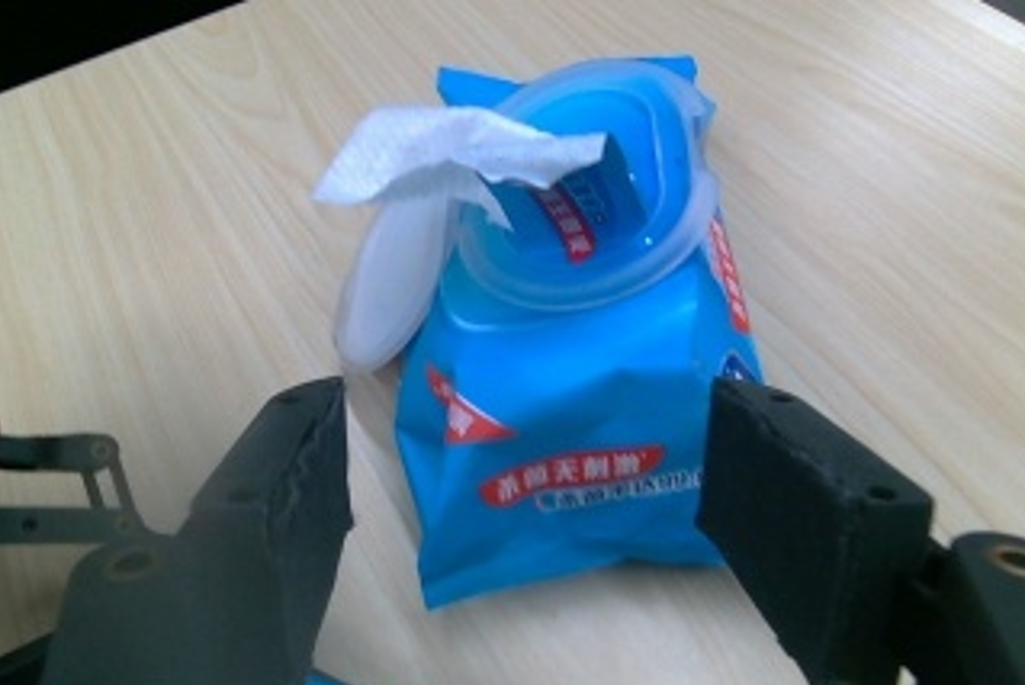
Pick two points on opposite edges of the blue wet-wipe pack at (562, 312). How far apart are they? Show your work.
Actual size ~ 16.2 cm
Edges: (526, 84), (603, 564)
Size in pixels = sqrt((603 - 526)**2 + (564 - 84)**2) = 486 px
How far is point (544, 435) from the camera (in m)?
0.180
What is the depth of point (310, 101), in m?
0.358
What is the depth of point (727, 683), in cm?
20.5
